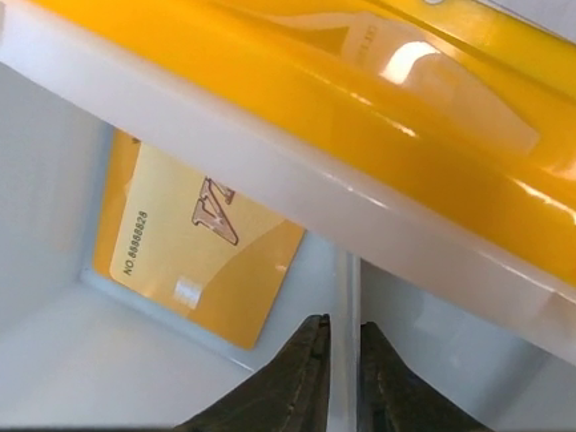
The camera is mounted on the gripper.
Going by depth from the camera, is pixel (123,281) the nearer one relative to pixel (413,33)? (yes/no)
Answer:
no
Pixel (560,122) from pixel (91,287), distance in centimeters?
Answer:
15.2
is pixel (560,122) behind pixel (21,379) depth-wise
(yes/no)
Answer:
no
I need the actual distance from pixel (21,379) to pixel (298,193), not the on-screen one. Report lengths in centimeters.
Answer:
12.2
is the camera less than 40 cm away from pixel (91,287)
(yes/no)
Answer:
yes
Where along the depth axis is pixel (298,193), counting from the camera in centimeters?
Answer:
7.7
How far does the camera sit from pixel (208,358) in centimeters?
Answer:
18.9
